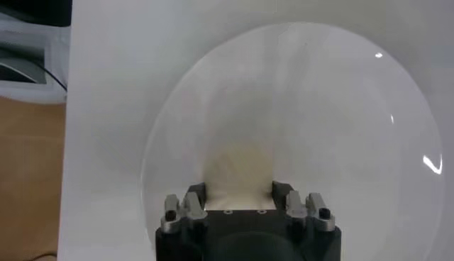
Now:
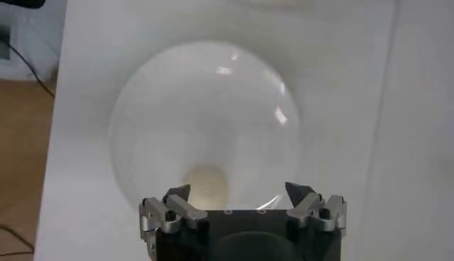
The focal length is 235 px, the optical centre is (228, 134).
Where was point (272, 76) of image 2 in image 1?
[393, 69]
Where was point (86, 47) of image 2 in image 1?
[103, 54]
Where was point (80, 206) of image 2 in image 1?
out of view
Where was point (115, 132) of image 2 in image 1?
[152, 182]
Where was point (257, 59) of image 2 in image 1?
[366, 43]
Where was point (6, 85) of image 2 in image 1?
[48, 110]
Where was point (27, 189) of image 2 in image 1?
hidden
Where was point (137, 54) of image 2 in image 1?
[177, 57]
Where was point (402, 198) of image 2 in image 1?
out of view
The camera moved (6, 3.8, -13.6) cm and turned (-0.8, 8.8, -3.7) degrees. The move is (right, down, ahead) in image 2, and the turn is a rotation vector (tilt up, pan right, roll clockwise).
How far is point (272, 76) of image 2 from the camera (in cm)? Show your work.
Same point in image 1: (393, 69)
Lens distortion: small
With the camera's turn undone = (393, 69) rotated by (0.8, -8.8, 3.7) degrees = (348, 80)
Shift in x = 348 - 272 = 76 px
Pixels from centre = 348 - 228 = 120 px
Depth = (focal length × move right - pixels from centre × move ahead) / shift = (235 × 6 - 120 × (-13.6)) / 76 = (1410 - (-1632)) / 76 = 3042 / 76 = 40.0 cm
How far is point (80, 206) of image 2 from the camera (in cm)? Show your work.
Same point in image 1: out of view, so can't triangulate
Depth ≈ 34.6 cm
